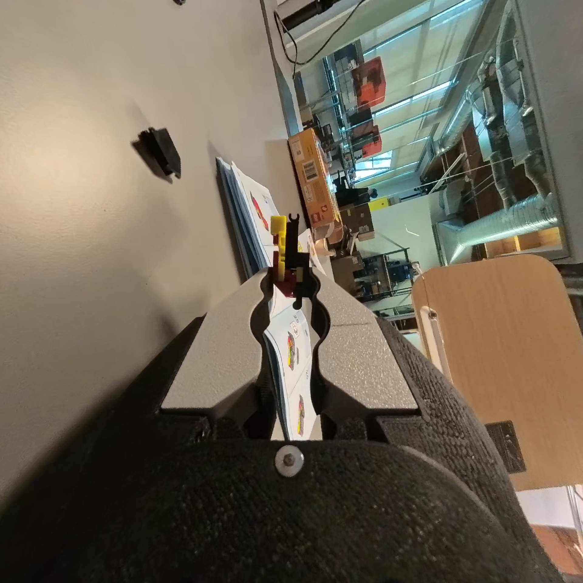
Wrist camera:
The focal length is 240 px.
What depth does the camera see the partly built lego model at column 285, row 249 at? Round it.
Approximately 13 cm.
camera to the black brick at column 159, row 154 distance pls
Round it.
Approximately 13 cm.
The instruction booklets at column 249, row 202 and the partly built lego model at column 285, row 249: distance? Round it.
Approximately 9 cm.
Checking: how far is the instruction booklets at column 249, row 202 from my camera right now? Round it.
Approximately 19 cm.
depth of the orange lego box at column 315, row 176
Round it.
Approximately 42 cm.
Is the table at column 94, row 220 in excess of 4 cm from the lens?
Yep.
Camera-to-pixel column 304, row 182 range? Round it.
Approximately 42 cm.
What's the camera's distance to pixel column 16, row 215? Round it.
Approximately 7 cm.
